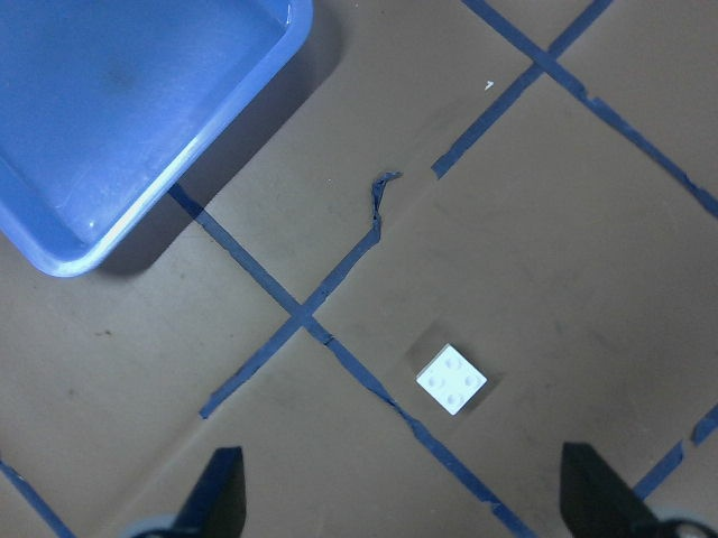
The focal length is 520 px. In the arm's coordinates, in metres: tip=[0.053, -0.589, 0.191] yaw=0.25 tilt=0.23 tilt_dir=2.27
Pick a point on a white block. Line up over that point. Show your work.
White block: pixel (450, 378)
Spot straight below the gripper: (410, 381)
Offset right in the picture ≈ 0.025 m
Offset up in the picture ≈ 0.003 m
Picture right, in the arm's axes = (cos(yaw), sin(yaw)) = (cos(0.25), sin(0.25)) = (0.969, 0.247)
Picture up, in the arm's axes = (-sin(yaw), cos(yaw)) = (-0.247, 0.969)
Move = offset right × picture right + offset up × picture up = 0.025 × (0.969, 0.247) + 0.003 × (-0.247, 0.969) = (0.023, 0.009) m
Target = tip + move = (0.053, -0.589) + (0.023, 0.009) = (0.076, -0.580) m
Distance to move = √(0.023² + 0.009²) = 0.025 m
Lined up to begin with (within 0.02 m)? 0.025 ≥ 0.02, so no
